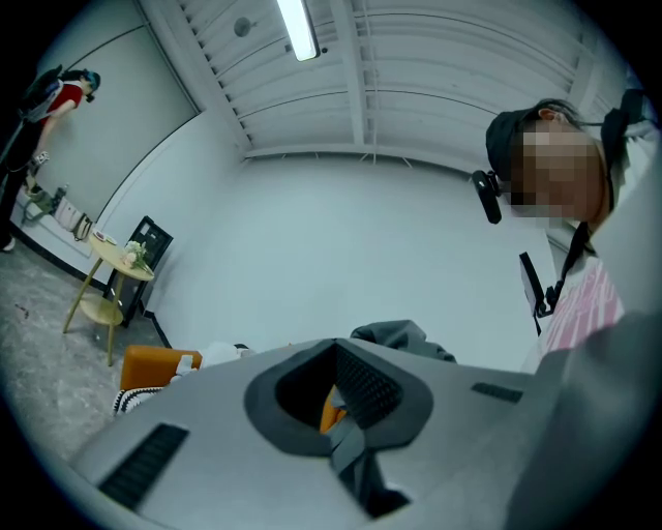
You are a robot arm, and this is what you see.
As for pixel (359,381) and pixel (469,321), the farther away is pixel (469,321).
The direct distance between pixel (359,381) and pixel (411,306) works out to 79.4 centimetres.
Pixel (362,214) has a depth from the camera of 107.0 centimetres.
